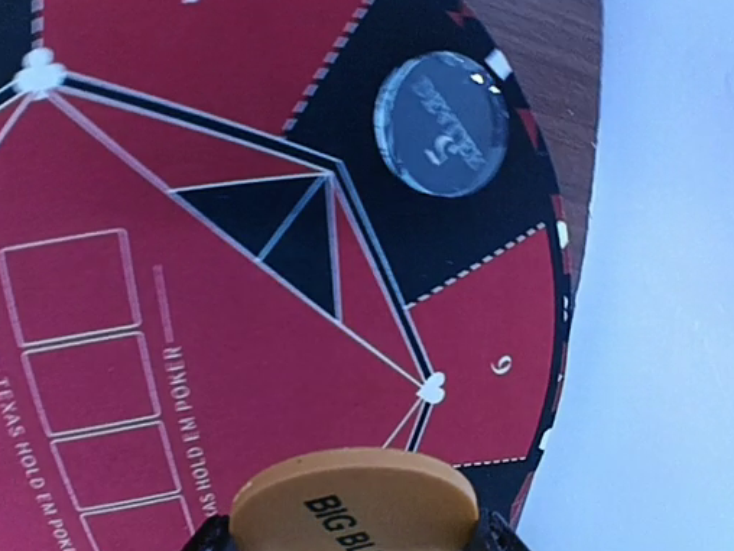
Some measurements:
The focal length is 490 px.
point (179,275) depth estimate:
16.5cm
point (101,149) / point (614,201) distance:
28.1cm
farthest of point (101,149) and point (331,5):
point (331,5)
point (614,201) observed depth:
28.1cm
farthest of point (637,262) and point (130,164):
point (637,262)
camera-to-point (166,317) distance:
16.6cm
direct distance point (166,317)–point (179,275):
1.6cm
